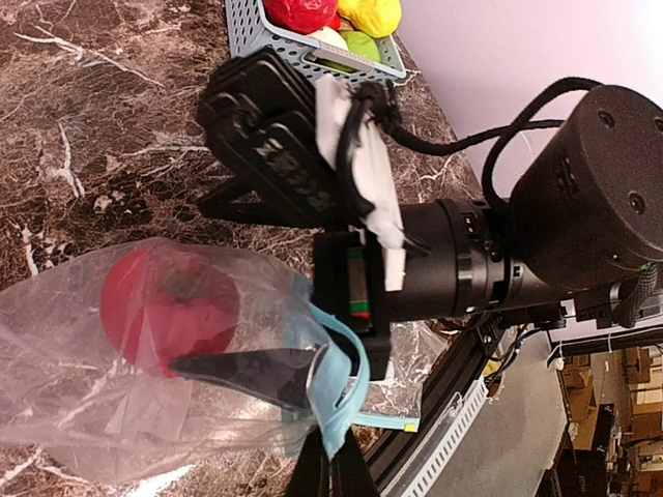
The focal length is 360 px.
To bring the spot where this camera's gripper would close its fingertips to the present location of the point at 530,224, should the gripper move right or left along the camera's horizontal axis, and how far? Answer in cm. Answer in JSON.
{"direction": "right", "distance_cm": 7.1}

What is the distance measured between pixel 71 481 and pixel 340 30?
1.759 ft

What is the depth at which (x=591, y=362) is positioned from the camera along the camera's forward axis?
95.69 inches

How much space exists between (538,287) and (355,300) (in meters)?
0.087

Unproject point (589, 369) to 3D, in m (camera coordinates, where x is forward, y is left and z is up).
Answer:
(2.422, -2.382, -1.064)

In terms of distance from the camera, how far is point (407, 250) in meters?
0.136

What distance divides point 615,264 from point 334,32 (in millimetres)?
374

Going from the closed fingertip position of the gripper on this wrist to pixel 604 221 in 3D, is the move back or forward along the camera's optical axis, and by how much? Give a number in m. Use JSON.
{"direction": "back", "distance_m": 0.019}

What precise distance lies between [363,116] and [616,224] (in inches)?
2.97

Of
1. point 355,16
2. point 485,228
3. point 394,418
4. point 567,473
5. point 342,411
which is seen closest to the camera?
point 342,411

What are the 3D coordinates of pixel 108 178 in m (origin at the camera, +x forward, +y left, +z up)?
(0.246, 0.172, 0.057)

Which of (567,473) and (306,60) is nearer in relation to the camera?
(306,60)

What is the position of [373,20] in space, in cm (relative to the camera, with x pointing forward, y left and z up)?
(36.8, -6.2, 27.9)

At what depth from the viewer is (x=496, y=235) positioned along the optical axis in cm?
14.1

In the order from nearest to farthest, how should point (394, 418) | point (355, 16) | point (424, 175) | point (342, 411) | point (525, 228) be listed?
point (342, 411), point (525, 228), point (394, 418), point (355, 16), point (424, 175)

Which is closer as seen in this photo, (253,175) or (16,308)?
(253,175)

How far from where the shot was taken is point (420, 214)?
150 millimetres

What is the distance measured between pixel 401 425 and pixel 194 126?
372mm

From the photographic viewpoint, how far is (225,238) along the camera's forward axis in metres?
0.299

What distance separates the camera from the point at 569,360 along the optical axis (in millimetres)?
2490

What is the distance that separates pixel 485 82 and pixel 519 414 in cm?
64.9

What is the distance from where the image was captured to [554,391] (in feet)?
2.281

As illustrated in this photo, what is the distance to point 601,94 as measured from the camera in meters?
0.078

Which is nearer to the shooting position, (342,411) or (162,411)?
(342,411)

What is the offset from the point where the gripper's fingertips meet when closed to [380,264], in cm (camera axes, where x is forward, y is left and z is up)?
(4.3, -2.0, 4.8)

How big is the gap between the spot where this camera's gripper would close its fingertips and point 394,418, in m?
0.291

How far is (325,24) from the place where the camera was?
300 mm
